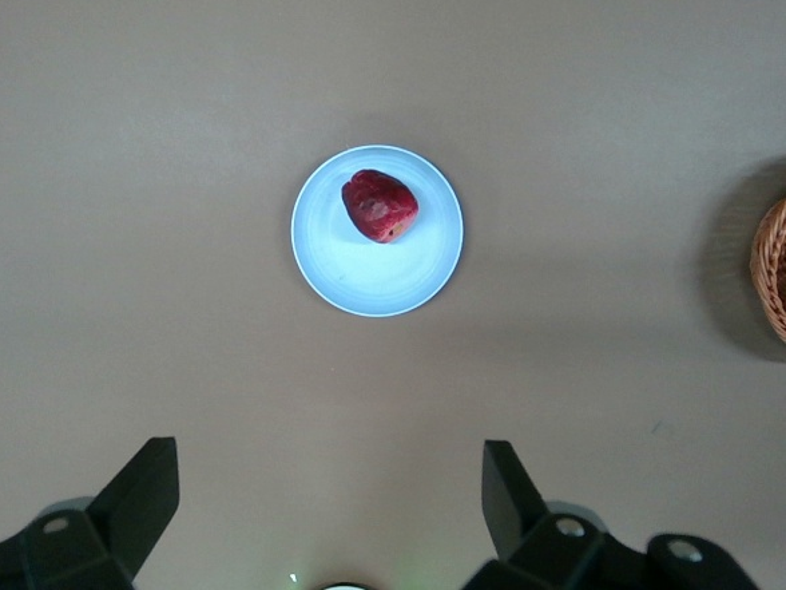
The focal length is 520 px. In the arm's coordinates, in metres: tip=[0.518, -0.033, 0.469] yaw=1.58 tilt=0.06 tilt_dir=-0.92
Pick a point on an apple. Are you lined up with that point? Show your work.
Apple: at (380, 202)
Going straight down, the gripper lands at: (374, 276)
Offset right in the image ≈ 0.010 m
Offset up in the image ≈ 0.088 m
Image right, in the arm's axes = (cos(yaw), sin(yaw)) = (cos(1.58), sin(1.58)) = (-0.009, 1.000)
Image up, in the arm's axes = (-sin(yaw), cos(yaw)) = (-1.000, -0.009)
Move = offset right × image right + offset up × image up = 0.010 × (-0.009, 1.000) + 0.088 × (-1.000, -0.009) = (-0.088, 0.009) m
Target = tip + move = (0.518, -0.033) + (-0.088, 0.009) = (0.430, -0.024) m
Distance to move = √((-0.088)² + 0.009²) = 0.088 m
Lined up (within 0.02 m)? 0.088 ≥ 0.02, so no
